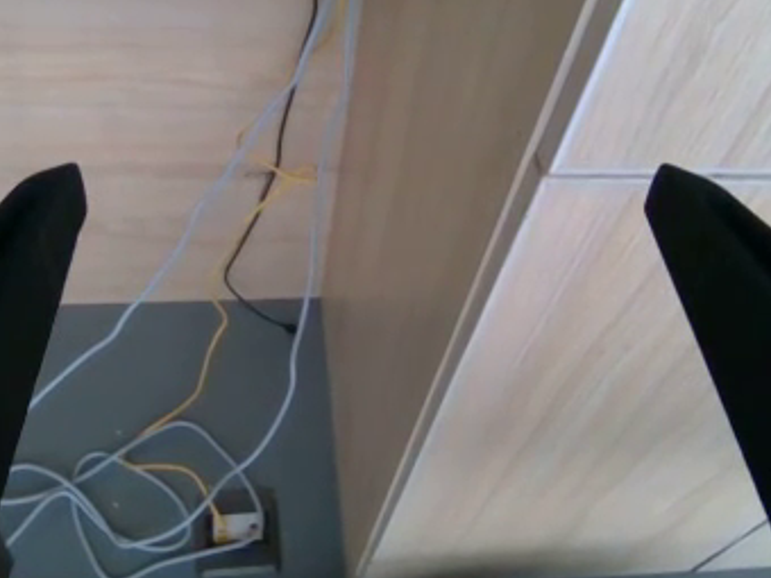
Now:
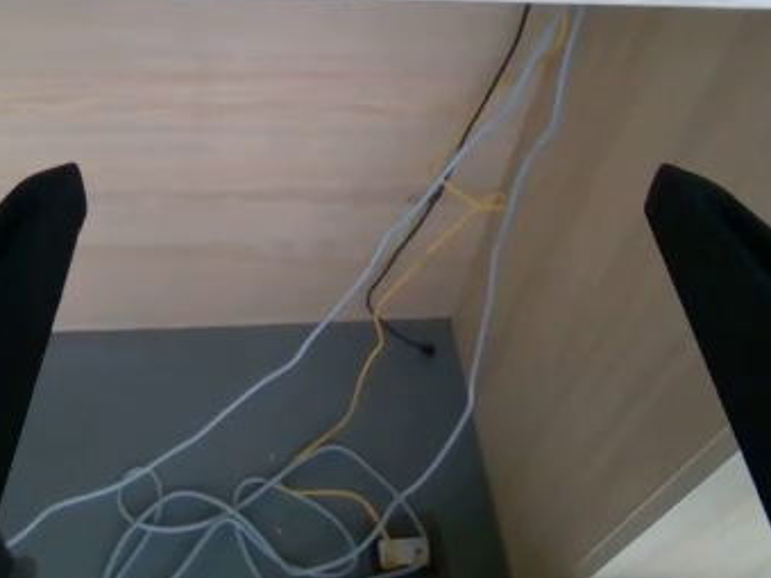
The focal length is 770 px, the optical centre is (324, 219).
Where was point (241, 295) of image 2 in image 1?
[100, 272]
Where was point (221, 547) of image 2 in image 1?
[53, 519]
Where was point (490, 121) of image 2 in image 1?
[309, 94]
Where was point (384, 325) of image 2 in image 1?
[241, 304]
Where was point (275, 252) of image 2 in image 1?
[124, 228]
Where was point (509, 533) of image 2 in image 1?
[343, 511]
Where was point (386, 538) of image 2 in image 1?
[216, 511]
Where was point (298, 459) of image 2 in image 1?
[144, 434]
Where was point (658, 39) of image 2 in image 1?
[404, 4]
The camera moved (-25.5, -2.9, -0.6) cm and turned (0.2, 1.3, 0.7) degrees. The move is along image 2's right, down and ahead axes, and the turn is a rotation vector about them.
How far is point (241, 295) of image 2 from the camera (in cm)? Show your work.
Same point in image 1: (100, 272)
Lens distortion: small
Without the rotation = (100, 272) rotated by (-0.2, -1.3, -0.7) degrees = (82, 278)
Parallax in x = 82 - 241 = -159 px
Pixels from centre = 82 - 324 = -242 px
Depth = (focal length * move right - pixels from centre * move ahead) / parallax = (770 * (-25.5) - (-242) * (-0.6)) / (-159) = (-19635 - 145.2) / (-159) = -19780.2 / (-159) = 124.4 cm
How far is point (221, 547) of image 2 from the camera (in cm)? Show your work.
Same point in image 1: (53, 519)
Lens distortion: small
Without the rotation = (53, 519) rotated by (-0.2, -1.3, -0.7) degrees = (37, 528)
Parallax in x = 37 - 221 = -184 px
Pixels from centre = 37 - 324 = -287 px
Depth = (focal length * move right - pixels from centre * move ahead) / parallax = (770 * (-25.5) - (-287) * (-0.6)) / (-184) = (-19635 - 172.2) / (-184) = -19807.2 / (-184) = 107.6 cm
